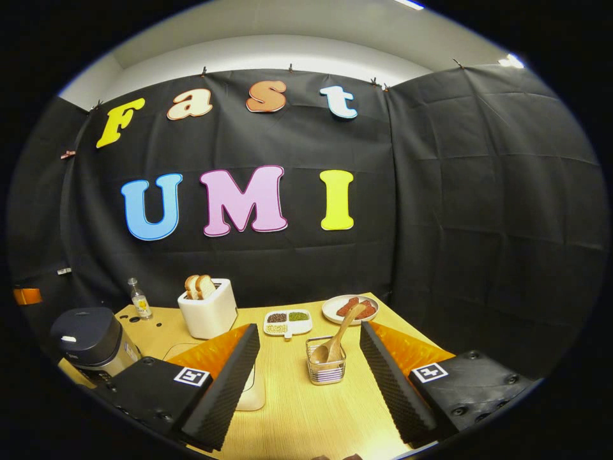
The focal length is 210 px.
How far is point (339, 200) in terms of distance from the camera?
0.962m

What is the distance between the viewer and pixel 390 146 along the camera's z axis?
1112 millimetres

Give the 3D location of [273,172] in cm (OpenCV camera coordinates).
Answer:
(-14.1, -28.3, 84.3)

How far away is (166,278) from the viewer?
28.14 inches

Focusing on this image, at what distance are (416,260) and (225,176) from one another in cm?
107.3

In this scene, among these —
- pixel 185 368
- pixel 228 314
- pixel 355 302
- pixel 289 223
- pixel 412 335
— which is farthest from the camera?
pixel 289 223

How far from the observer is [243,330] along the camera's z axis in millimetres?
126

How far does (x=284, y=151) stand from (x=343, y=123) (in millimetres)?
421

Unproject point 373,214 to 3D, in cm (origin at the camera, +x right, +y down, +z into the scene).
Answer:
(35.4, -9.1, 104.3)

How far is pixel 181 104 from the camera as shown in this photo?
26.43 inches

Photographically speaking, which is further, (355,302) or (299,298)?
(299,298)

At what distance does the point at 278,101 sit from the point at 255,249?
0.838m

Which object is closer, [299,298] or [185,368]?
[185,368]

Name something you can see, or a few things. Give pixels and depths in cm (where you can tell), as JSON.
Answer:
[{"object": "small bottle", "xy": [138, 298]}, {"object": "wooden spoon", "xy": [340, 332], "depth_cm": 39.0}, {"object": "wooden table", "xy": [293, 415]}, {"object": "rice cooker", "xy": [89, 335]}, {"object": "white toaster", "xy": [208, 308], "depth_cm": 48.8}, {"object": "wire chopstick holder", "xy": [325, 369]}]

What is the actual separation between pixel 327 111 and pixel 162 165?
885 millimetres

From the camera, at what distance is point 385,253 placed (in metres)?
1.087

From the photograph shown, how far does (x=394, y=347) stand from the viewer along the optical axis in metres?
0.093

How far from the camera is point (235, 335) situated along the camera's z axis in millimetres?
117
